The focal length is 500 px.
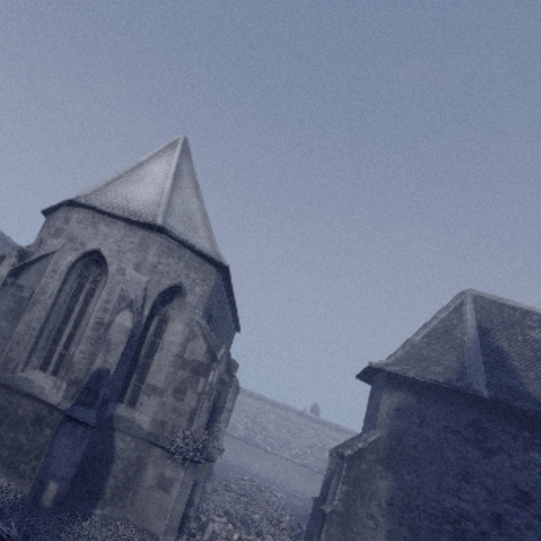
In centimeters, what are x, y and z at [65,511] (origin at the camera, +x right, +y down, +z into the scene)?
(-493, 560, 1229)

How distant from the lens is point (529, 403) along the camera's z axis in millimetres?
17931

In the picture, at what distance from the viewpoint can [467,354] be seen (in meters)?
19.6

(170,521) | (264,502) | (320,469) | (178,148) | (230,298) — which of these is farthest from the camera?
(320,469)

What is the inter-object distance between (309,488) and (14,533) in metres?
60.7

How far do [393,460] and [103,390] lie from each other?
36.3ft

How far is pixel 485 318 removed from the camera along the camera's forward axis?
21.4 m

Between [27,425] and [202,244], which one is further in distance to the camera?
[202,244]

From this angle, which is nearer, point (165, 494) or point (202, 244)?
point (165, 494)

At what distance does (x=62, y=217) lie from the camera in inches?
564

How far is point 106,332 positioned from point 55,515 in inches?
157

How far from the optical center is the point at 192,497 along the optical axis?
16577 mm

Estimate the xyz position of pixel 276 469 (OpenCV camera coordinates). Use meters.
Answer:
(-0.15, 23.21, 66.09)

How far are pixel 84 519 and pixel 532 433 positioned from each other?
13500mm

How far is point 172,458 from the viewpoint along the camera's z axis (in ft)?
45.7

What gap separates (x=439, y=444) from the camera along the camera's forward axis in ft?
60.5

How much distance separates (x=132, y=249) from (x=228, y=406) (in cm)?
1293

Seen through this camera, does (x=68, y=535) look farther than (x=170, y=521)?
No

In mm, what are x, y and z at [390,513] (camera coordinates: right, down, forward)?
(3574, 7551, 18523)

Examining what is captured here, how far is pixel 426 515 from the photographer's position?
1787 centimetres

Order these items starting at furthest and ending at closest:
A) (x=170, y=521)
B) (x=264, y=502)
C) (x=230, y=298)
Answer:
(x=264, y=502), (x=230, y=298), (x=170, y=521)

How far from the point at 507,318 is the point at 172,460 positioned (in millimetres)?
14283

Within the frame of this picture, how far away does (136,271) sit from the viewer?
13.9 m
